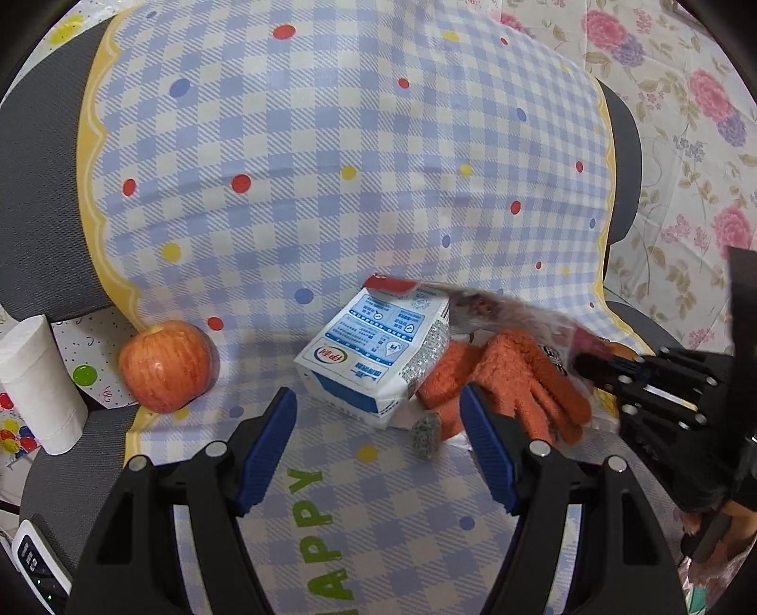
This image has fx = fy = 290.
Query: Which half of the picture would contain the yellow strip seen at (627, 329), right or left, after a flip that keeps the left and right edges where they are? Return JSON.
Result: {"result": "right"}
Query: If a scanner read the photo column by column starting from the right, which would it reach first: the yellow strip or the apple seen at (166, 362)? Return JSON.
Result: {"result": "the yellow strip"}
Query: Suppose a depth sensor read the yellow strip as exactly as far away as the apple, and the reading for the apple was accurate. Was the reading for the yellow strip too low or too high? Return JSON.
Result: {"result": "too low"}
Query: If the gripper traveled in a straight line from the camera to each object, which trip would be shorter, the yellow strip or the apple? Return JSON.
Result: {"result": "the apple"}
